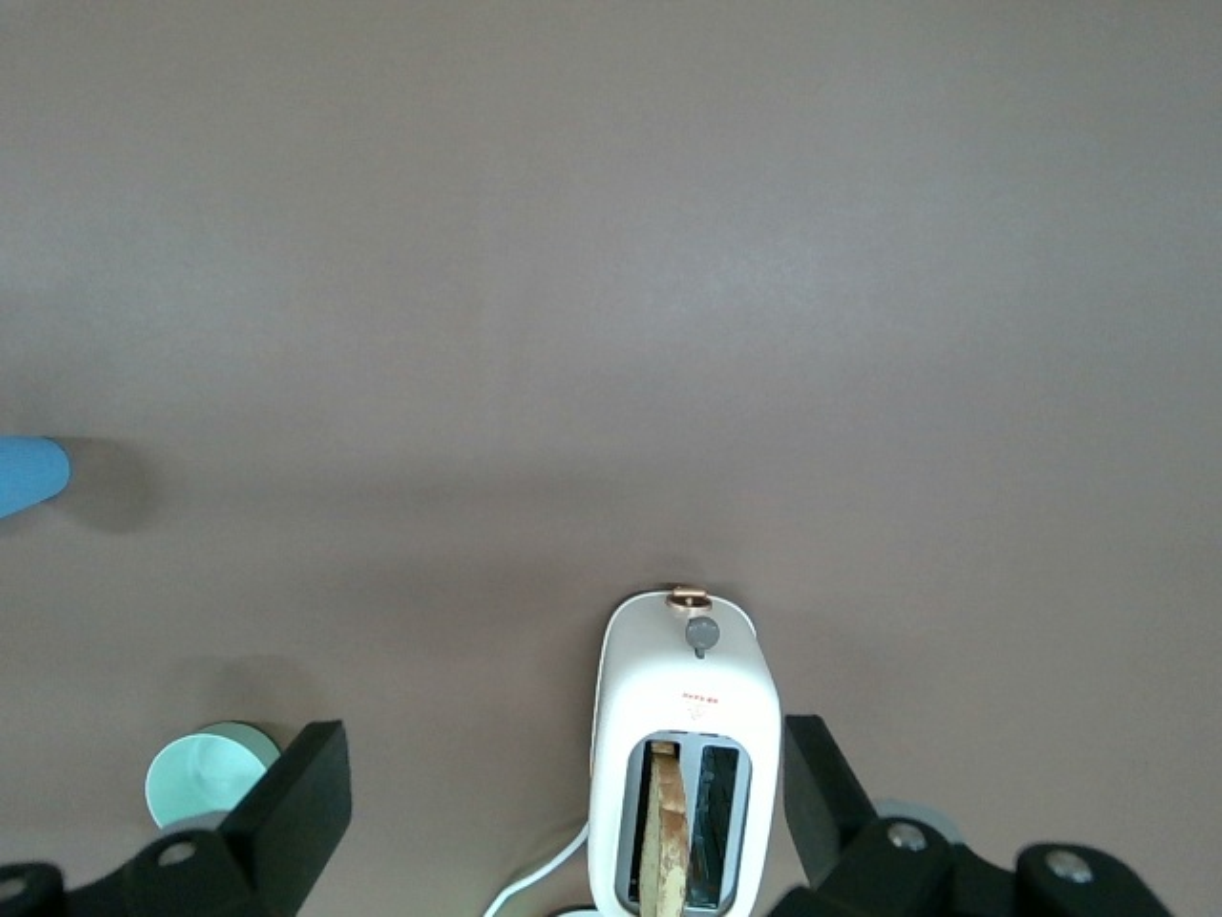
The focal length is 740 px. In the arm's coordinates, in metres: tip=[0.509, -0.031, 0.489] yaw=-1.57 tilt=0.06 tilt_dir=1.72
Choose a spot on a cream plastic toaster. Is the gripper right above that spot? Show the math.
Cream plastic toaster: at (684, 765)
Spot straight below the gripper: (630, 459)
Gap right in the picture ≈ 0.042 m
Gap up in the picture ≈ -0.204 m
Picture right, in the arm's axes = (cos(yaw), sin(yaw)) = (cos(-1.57), sin(-1.57)) = (0.001, -1.000)
Picture up, in the arm's axes = (-sin(yaw), cos(yaw)) = (1.000, 0.001)
Move = gap right × picture right + gap up × picture up = 0.042 × (0.001, -1.000) + (-0.204) × (1.000, 0.001) = (-0.204, -0.042) m
Target = tip + move = (0.509, -0.031) + (-0.204, -0.042) = (0.305, -0.073) m
Length of the move = √((-0.204)² + (-0.042)²) = 0.208 m
Lined up (within 0.02 m)? 0.208 ≥ 0.02, so no
